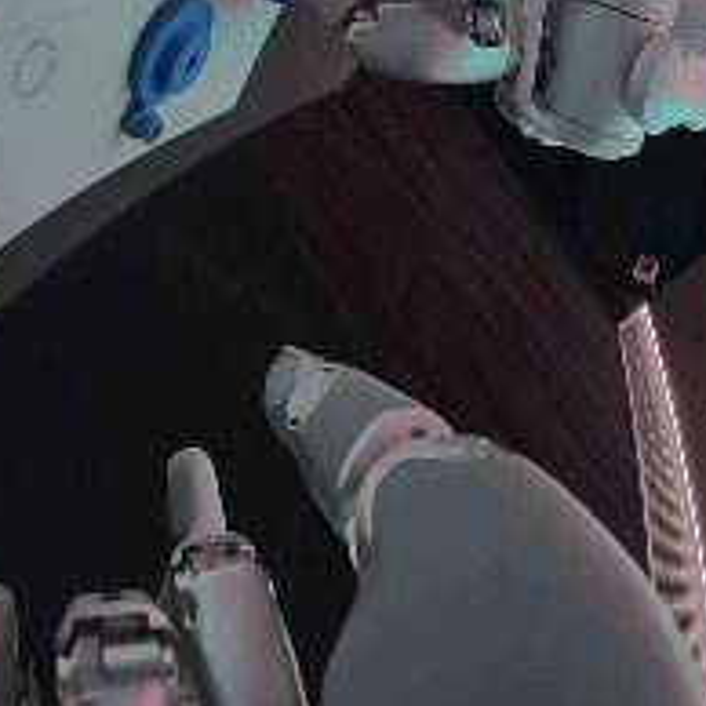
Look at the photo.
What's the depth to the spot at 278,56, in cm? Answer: 47.2 cm.
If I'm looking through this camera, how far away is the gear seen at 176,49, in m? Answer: 0.260 m.
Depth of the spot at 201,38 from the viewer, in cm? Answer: 27.4 cm.
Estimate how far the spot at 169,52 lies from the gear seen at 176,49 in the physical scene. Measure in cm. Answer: 0.4 cm.
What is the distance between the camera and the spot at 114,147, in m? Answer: 0.292 m.
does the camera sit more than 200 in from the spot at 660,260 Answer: No.
